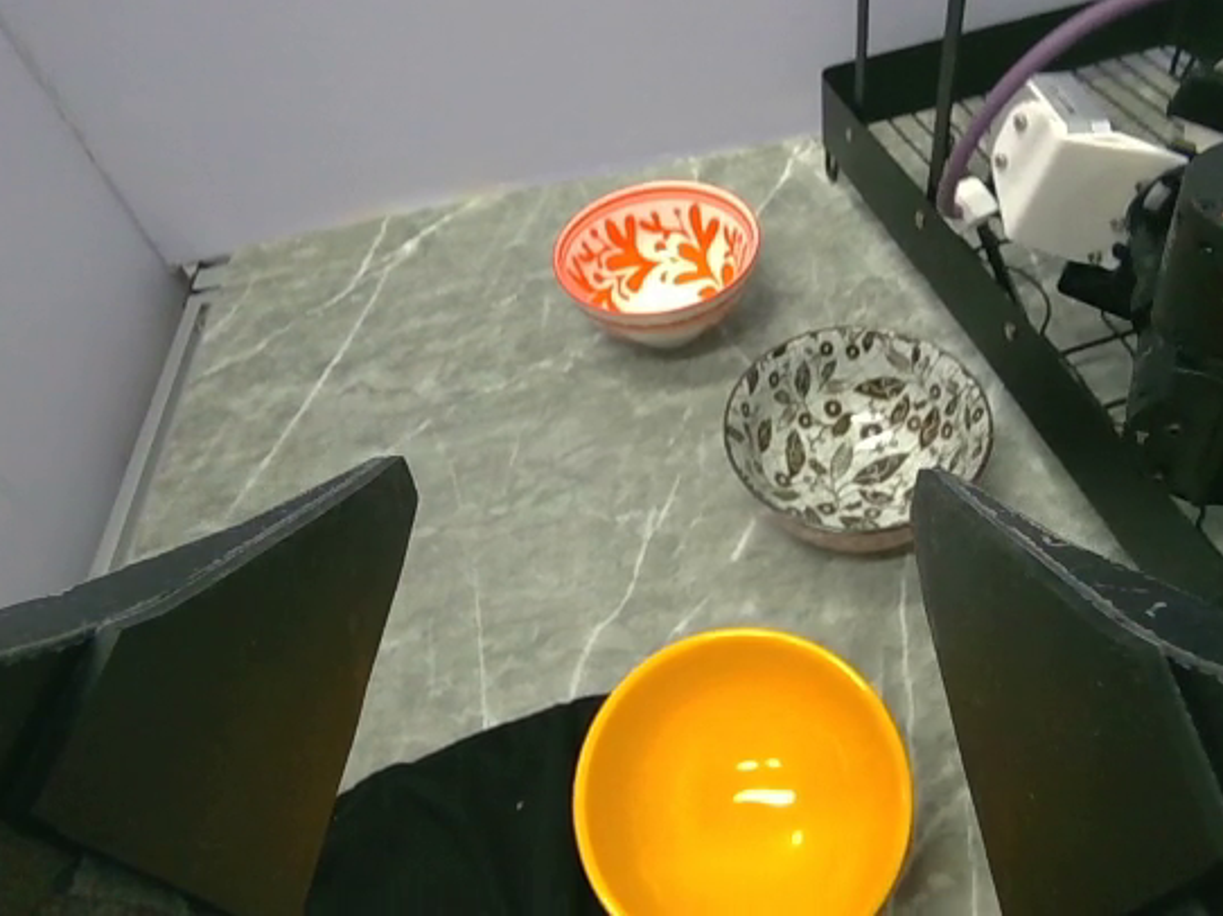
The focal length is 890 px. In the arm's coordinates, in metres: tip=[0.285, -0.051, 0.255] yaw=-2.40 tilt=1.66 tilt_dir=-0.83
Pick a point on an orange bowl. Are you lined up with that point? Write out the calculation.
Orange bowl: at (743, 784)
Where the gripper would land if lowered straight down: (749, 870)
Error right in the image: about -0.001 m
Error up in the image: about 0.030 m
Image right, in the arm's axes = (cos(yaw), sin(yaw)) = (cos(-2.40), sin(-2.40)) = (-0.737, -0.675)
Image up, in the arm's axes = (-sin(yaw), cos(yaw)) = (0.675, -0.737)
Move = error right * image right + error up * image up = -0.001 * (-0.737, -0.675) + 0.030 * (0.675, -0.737) = (0.021, -0.021) m
Target = tip + move = (0.285, -0.051) + (0.021, -0.021) = (0.306, -0.072) m
Length of the move = sqrt(0.021^2 + (-0.021)^2) = 0.030 m
Lined up (within 0.02 m)? 0.030 >= 0.02, so no
